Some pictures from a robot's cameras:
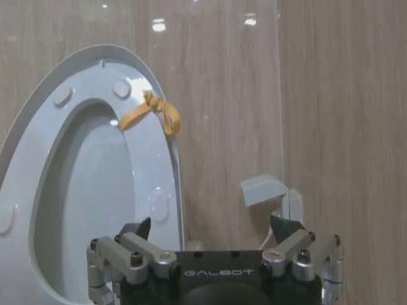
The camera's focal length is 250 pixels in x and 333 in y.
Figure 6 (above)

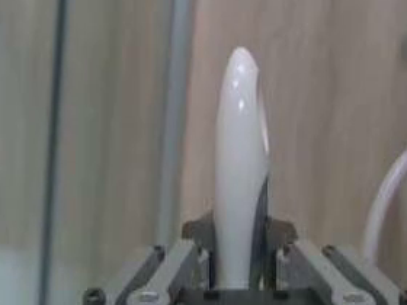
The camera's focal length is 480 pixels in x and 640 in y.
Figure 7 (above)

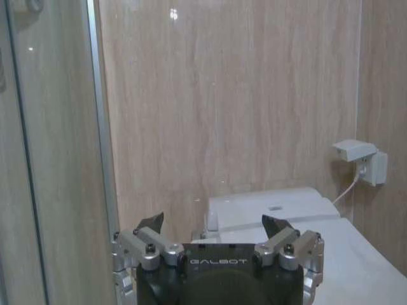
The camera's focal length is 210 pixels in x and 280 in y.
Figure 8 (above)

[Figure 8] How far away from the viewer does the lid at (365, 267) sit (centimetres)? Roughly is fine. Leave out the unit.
48
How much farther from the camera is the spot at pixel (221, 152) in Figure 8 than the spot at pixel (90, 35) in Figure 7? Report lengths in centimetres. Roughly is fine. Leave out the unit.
33
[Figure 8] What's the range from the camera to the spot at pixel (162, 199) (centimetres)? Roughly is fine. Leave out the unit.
86
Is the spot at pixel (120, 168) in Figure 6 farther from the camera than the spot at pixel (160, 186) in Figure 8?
no
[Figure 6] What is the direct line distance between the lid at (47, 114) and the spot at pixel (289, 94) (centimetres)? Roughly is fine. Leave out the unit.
60
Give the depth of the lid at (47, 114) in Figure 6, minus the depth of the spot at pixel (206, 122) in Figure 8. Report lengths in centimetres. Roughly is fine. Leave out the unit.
-34
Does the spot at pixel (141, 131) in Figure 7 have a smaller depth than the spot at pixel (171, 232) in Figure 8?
yes
